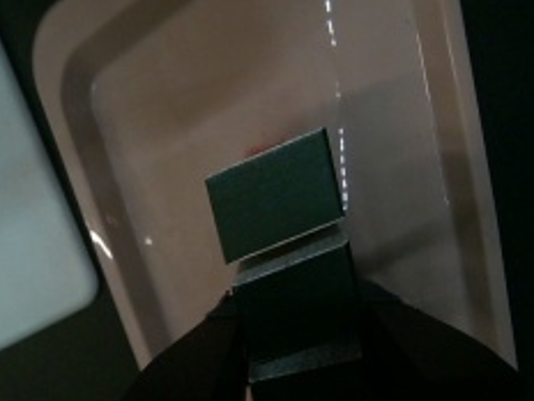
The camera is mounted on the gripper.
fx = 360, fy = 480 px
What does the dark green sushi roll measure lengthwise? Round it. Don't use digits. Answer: Three centimetres.
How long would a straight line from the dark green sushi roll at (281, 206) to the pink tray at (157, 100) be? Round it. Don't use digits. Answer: Ten centimetres.
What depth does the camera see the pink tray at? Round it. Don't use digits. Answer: Sixteen centimetres.
